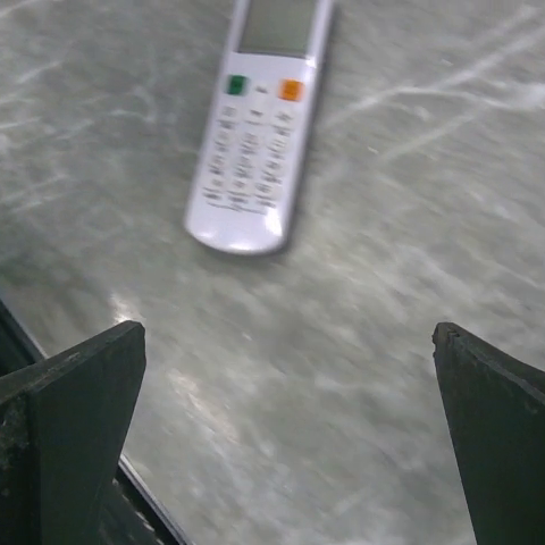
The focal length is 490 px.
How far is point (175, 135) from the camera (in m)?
0.25
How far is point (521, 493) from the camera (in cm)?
8.8
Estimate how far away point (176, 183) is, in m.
0.25
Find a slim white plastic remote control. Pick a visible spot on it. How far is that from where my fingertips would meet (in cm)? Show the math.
Where the fingertips would meet: pixel (286, 332), depth ≈ 14.9 cm
Slim white plastic remote control: pixel (267, 85), depth ≈ 22.7 cm
Ahead = object depth - fingertip depth = 22.7 - 14.9 = 7.8 cm
Right of the fingertips ≈ -1.2 cm
Down from the fingertips ≈ -10.4 cm
Total distance = √(ahead² + right² + down²) = √(7.8² + (-1.2)² + (-10.4)²) = 13.1 cm
